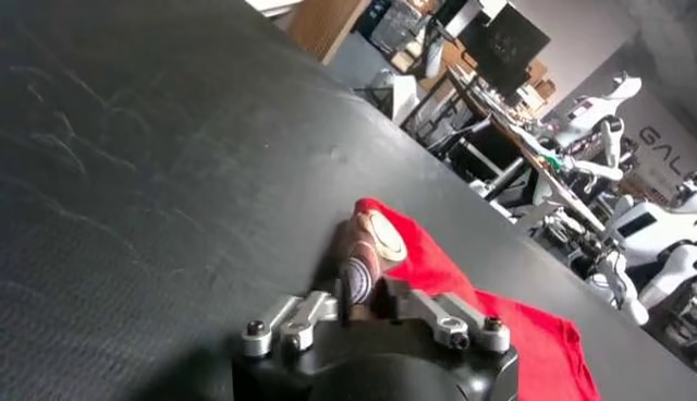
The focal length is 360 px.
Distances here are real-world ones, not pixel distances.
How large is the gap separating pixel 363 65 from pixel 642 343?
426.2 cm

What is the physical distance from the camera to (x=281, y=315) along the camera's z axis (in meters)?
0.18

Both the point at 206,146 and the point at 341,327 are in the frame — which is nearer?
the point at 341,327

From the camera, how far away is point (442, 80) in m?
2.94

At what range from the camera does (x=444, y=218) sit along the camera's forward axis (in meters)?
0.44

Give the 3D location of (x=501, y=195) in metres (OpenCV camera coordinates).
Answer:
(1.319, -0.051, 3.092)

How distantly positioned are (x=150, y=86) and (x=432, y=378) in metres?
0.25

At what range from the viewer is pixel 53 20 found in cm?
22.9

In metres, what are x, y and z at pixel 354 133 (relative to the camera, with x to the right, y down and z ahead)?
(0.006, -0.082, 0.433)

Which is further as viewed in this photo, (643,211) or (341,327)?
(643,211)

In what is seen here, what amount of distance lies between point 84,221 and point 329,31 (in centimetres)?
90.7

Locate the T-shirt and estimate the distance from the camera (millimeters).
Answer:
[436,270], 265 millimeters

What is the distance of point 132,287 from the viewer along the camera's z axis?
0.15 m

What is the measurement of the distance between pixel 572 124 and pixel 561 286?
2.50 meters

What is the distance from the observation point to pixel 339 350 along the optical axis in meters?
0.15

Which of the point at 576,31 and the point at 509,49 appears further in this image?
the point at 576,31

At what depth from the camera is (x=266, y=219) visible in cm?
23.1

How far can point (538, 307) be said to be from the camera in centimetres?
44.1
